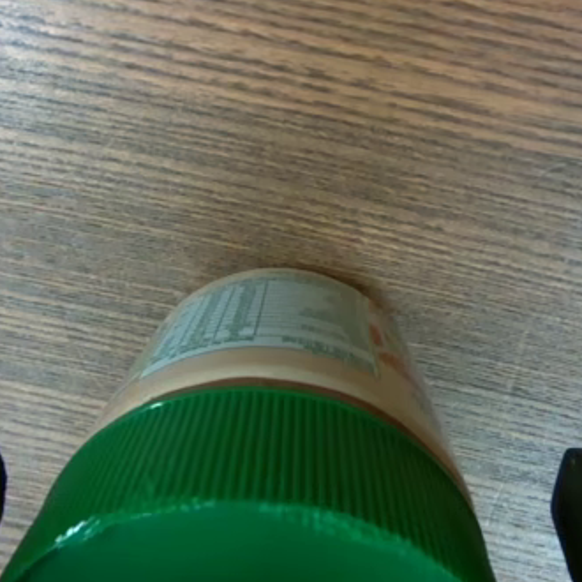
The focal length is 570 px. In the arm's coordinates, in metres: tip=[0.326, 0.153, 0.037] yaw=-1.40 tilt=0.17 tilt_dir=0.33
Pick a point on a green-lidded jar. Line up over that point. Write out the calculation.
Green-lidded jar: pixel (270, 452)
Where the gripper would land: (284, 353)
Offset right in the picture ≈ 0.001 m
Offset up in the picture ≈ 0.021 m (measured parallel to the ground, though from here the point appears below the landing spot)
Picture right, in the arm's axes = (cos(yaw), sin(yaw)) = (cos(-1.40), sin(-1.40)) = (0.170, -0.985)
Picture up, in the arm's axes = (-sin(yaw), cos(yaw)) = (0.985, 0.170)
Move = offset right × picture right + offset up × picture up = 0.001 × (0.170, -0.985) + 0.021 × (0.985, 0.170) = (0.021, 0.003) m
Goal = tip + move = (0.326, 0.153) + (0.021, 0.003) = (0.347, 0.156) m
Length of the move = √(0.021² + 0.003²) = 0.021 m
Lined up already (within 0.02 m)? 0.021 ≥ 0.02, so no
